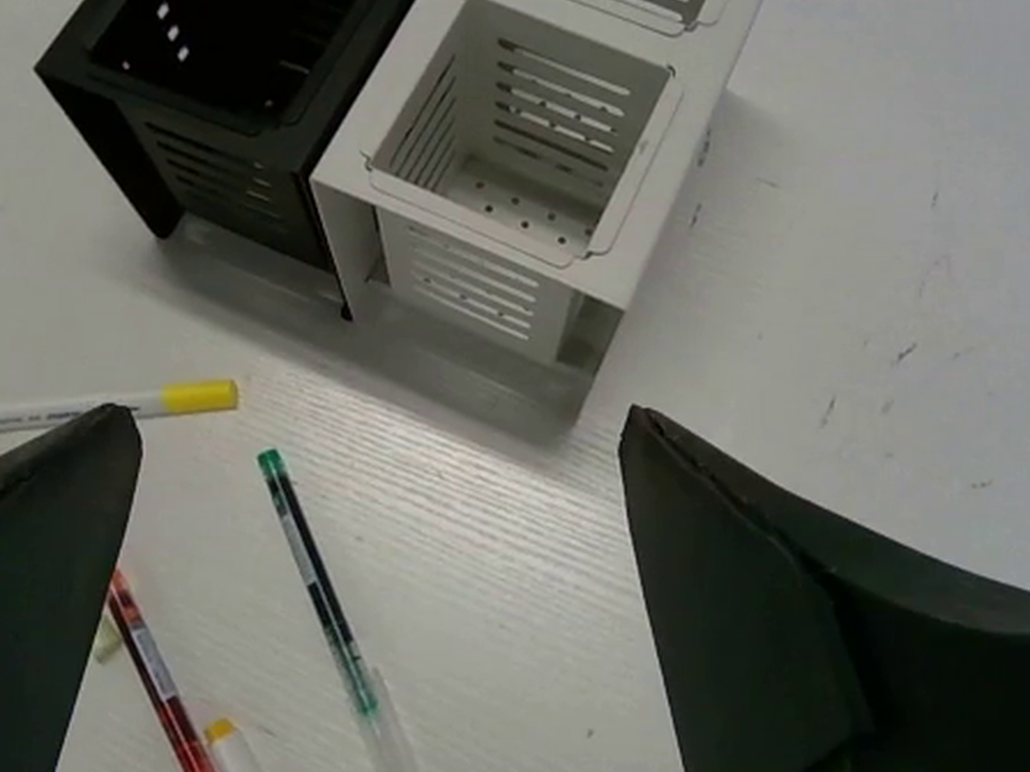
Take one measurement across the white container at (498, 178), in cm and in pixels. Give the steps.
Physical size ~ 10.6 cm
Opposite edges: (416, 4), (704, 133)
Size in pixels = sqrt((704 - 416)**2 + (133 - 4)**2) = 316 px
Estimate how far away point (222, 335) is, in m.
0.408
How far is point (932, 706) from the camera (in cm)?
6.3
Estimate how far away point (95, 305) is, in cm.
41.8
